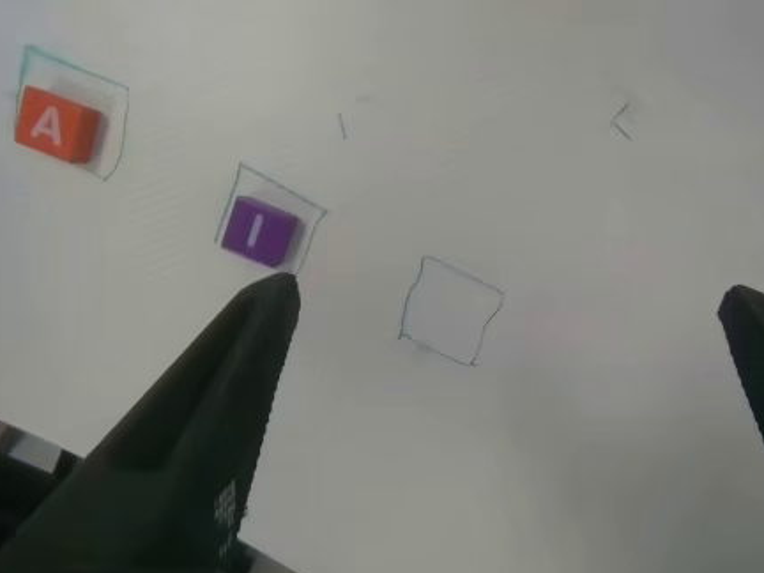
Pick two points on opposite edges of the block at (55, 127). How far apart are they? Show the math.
Real span ≈ 3.0 cm
Edge pixels: (46, 153), (66, 99)
Span in the image = √((66 - 46)² + (153 - 99)²) = 58 px
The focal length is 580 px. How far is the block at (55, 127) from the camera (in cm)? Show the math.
Distance = focal length × real span / span in the image = 580 × 3.0 / 58 = 30.0 cm
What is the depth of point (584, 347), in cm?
32.7
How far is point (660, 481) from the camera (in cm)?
34.3
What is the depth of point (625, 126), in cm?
30.3
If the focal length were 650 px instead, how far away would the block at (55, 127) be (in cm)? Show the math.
Distance = focal length × real span / span in the image = 650 × 3.0 / 58 = 33.6 cm
